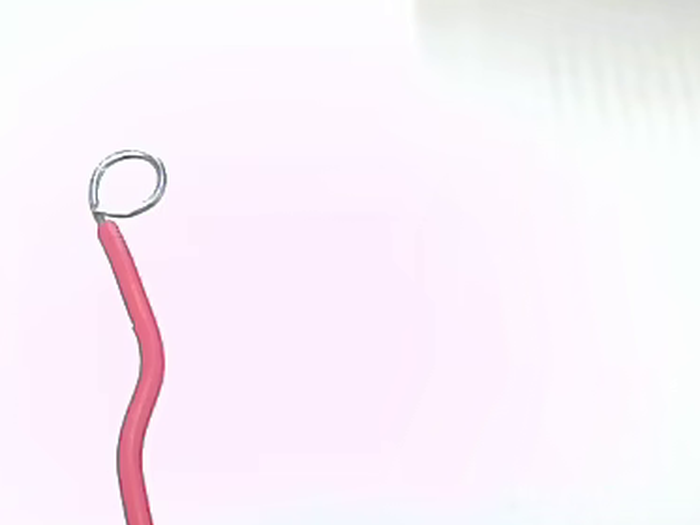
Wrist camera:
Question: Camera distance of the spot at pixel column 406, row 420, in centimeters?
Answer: 24.1 cm

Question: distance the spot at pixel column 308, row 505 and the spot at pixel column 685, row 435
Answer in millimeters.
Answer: 74 mm

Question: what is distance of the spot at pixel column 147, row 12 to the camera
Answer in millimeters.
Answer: 289 mm

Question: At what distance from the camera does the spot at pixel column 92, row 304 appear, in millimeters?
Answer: 252 mm

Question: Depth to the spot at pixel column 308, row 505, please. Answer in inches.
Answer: 9.2 in

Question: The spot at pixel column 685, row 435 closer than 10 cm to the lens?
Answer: no

